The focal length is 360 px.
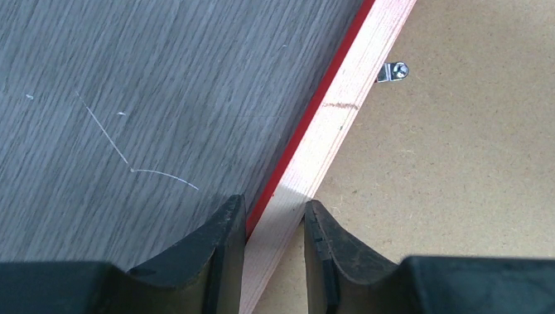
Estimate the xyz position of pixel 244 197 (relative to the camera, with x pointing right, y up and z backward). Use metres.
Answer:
(-0.014, -0.018, -0.157)

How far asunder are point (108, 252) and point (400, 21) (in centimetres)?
15.3

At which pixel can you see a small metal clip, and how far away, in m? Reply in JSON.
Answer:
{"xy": [394, 71], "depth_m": 0.152}

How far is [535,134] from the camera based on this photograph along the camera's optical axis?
16.7 cm

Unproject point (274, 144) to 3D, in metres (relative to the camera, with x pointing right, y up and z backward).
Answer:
(-0.001, 0.005, -0.158)

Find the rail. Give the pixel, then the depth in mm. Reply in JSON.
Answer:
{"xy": [342, 99], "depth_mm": 141}

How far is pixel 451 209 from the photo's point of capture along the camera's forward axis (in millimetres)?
164

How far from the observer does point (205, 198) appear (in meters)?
0.155

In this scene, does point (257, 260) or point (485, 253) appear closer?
point (257, 260)

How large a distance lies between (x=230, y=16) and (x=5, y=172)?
0.111m

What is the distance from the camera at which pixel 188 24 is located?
0.147m

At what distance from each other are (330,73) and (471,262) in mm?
122

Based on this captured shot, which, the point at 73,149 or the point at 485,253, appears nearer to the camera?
the point at 73,149

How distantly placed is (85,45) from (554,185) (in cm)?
22.0

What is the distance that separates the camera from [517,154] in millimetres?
166

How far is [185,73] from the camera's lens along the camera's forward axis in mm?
149

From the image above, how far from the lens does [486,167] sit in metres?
0.164

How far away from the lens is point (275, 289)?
0.155 metres

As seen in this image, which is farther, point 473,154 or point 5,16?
point 473,154
